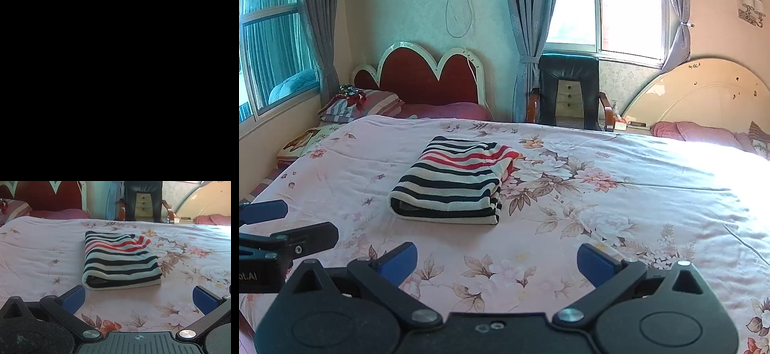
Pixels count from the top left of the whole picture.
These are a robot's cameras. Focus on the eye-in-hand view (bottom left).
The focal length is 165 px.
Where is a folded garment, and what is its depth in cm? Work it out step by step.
Location: (120, 262)
Opposite edges: (84, 259), (158, 265)
Apparent size = sqrt((158 - 84)^2 + (265 - 259)^2) = 74 px
Physical size: about 20.7 cm
Depth = focal length * physical size / apparent size = 165 * 20.7 / 74 = 46.2 cm
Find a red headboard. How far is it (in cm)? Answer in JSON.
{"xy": [47, 190], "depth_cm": 172.7}
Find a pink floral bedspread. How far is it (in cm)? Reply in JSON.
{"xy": [30, 254], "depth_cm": 51.3}
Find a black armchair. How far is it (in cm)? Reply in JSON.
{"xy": [142, 199], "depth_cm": 184.9}
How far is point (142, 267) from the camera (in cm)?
45.2
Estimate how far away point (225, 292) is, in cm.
43.2
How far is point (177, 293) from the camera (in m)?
0.43
